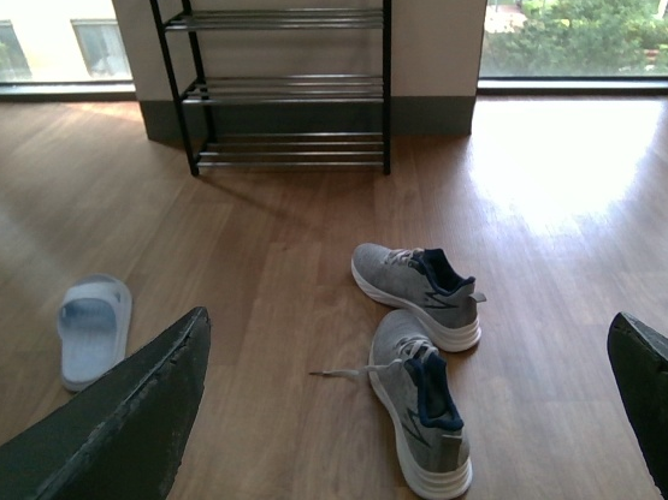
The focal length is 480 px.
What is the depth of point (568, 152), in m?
1.338
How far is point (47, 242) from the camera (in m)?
0.976
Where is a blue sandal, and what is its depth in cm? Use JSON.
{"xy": [92, 326], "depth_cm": 74.9}
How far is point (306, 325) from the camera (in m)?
0.784
